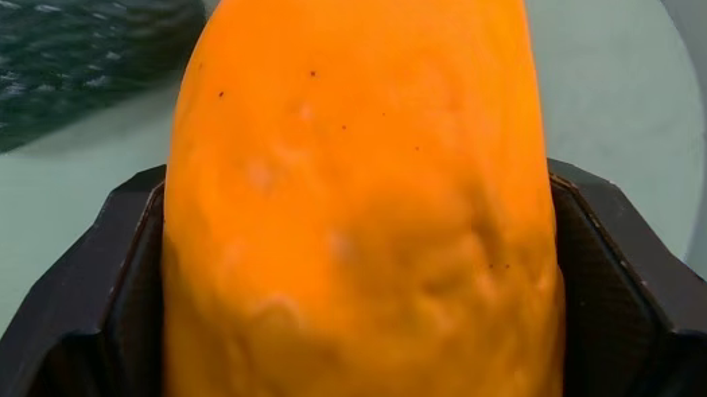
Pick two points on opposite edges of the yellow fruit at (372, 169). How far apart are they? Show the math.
Real span ≈ 4.9 cm
Edges: (169, 169), (547, 169)
Apparent span = 547 − 169 = 378 px
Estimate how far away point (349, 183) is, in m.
0.06
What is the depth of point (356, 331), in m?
0.06
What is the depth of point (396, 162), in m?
0.06
